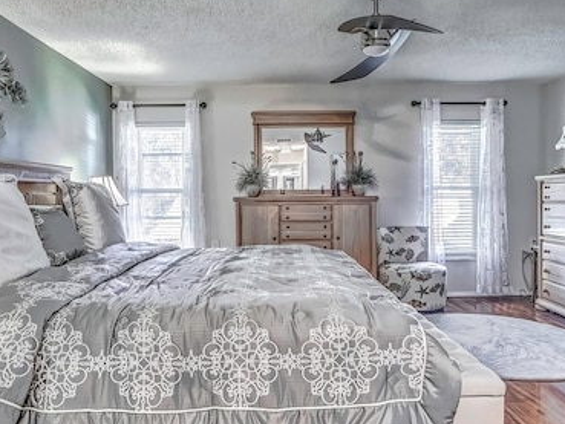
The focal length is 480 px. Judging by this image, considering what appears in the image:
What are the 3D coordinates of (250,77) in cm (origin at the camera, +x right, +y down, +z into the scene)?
(-36, -151, 539)

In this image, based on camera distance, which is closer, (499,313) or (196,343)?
(196,343)

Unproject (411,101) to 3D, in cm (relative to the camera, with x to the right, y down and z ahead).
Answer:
(155, -133, 583)

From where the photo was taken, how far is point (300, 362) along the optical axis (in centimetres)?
186

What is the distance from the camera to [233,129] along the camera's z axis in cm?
581

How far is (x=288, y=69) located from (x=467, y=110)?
7.58ft

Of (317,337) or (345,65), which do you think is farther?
(345,65)

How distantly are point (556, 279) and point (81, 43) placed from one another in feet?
16.5

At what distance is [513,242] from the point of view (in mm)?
5993

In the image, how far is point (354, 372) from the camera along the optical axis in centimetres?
186

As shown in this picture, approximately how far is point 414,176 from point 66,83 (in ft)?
13.1

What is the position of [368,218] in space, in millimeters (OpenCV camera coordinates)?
(946, 66, 5337)

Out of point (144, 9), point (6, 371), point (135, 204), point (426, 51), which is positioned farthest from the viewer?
point (135, 204)

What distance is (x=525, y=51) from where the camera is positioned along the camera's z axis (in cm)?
451

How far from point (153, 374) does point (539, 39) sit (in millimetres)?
4127

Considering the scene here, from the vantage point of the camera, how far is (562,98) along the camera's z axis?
18.2 feet

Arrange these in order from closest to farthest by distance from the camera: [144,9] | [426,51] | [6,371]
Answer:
[6,371]
[144,9]
[426,51]

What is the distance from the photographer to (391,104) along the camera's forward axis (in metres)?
5.86

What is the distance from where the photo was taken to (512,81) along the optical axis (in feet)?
19.0

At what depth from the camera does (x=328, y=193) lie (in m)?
5.69

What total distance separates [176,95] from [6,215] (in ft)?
12.2

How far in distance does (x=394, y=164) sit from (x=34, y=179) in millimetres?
3949

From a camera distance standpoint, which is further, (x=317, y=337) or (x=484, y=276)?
(x=484, y=276)
